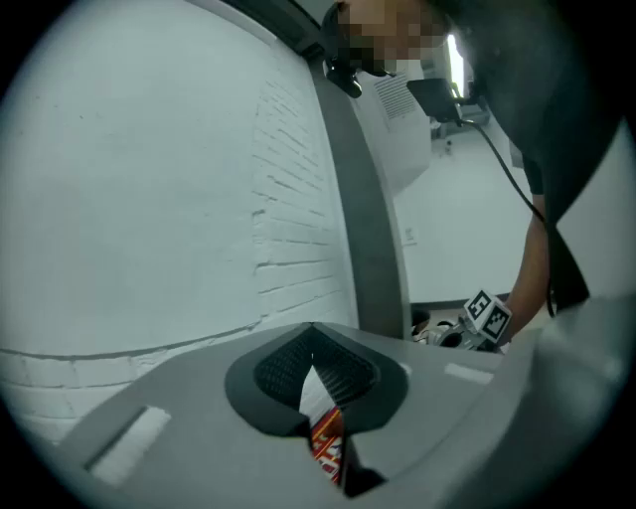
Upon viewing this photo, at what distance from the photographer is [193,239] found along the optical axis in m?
0.24

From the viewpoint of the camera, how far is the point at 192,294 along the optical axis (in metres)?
0.23

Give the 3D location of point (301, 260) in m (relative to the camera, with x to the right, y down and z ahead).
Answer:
(-0.047, 0.023, 0.432)

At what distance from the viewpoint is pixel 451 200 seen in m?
1.51

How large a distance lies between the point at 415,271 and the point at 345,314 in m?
1.78

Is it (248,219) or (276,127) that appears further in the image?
(276,127)

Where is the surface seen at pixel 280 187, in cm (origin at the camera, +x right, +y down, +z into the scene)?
(-10.7, -19.0, 40.8)

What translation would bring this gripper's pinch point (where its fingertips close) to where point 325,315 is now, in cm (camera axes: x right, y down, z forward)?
(1.8, 15.5, 36.6)

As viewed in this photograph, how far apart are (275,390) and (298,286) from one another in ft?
1.13

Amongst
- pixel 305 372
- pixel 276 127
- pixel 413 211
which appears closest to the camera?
pixel 305 372

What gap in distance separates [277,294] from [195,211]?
0.26m

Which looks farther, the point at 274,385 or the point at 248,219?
the point at 248,219

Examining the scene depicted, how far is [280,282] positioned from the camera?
0.37 meters

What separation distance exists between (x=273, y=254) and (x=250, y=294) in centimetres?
11.1

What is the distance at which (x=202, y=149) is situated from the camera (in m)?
0.25

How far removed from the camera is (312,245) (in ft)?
1.57

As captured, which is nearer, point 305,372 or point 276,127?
point 305,372

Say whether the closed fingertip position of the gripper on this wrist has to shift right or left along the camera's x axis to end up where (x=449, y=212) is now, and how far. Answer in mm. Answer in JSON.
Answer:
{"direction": "right", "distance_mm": 1702}

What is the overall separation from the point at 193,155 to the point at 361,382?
44.6cm

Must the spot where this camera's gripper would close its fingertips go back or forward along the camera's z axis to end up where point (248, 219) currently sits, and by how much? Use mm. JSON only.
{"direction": "forward", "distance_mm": 218}

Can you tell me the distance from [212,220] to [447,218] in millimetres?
2331

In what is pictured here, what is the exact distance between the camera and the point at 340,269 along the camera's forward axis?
57.9cm

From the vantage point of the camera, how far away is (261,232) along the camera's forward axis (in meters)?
0.35

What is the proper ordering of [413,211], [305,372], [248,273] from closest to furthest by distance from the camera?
[305,372], [248,273], [413,211]

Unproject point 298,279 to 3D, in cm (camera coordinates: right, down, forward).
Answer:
(-5.4, 7.5, 41.3)

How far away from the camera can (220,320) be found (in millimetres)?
253

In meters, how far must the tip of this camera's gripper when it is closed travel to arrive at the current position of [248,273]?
0.26
